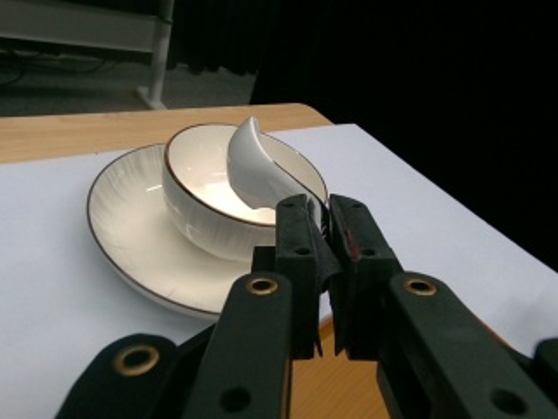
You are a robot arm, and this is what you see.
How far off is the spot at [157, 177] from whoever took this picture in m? 0.326 m.
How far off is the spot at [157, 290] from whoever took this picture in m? 0.253 m.
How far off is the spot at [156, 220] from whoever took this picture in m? 0.300 m.
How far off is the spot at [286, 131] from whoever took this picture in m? 0.533 m.
